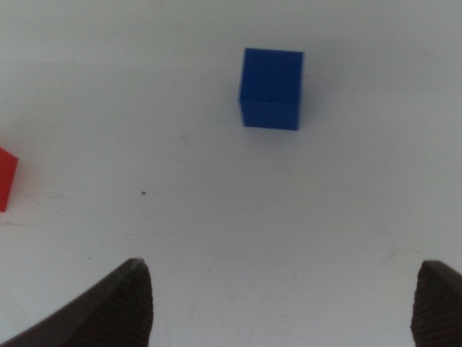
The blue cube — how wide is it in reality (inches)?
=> 2.0 in
